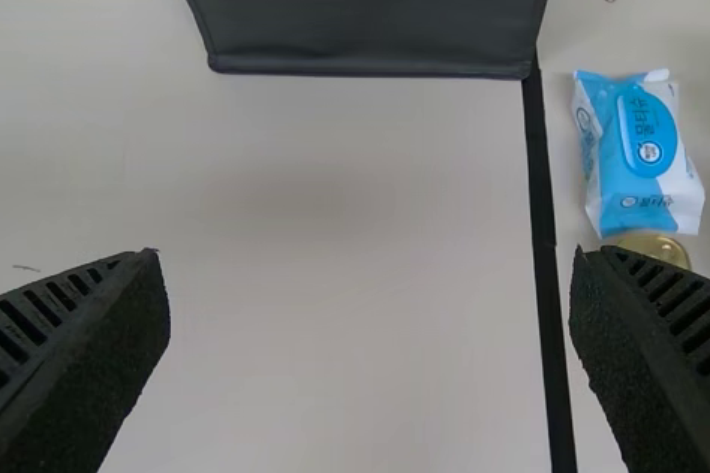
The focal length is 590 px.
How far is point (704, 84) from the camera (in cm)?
54.5
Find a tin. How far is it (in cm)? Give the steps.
Location: (658, 241)
Edges: (626, 235), (687, 256)
Size in the image = √((687 − 626)² + (256 − 235)²) = 65 px
True size ≈ 4.6 cm
Distance from the camera = focal length × true size ÷ size in the image = 590 × 4.6 ÷ 65 = 41.8 cm
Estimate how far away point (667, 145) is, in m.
0.447
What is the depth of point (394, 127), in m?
0.520
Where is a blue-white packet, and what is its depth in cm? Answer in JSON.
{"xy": [644, 186], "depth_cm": 44.1}
